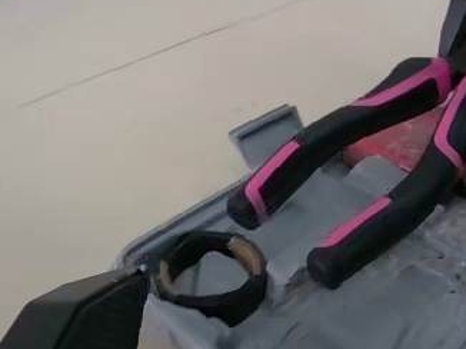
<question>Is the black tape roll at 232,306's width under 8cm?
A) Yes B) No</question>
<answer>A</answer>
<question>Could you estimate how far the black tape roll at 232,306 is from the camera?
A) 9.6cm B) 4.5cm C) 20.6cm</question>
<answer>C</answer>
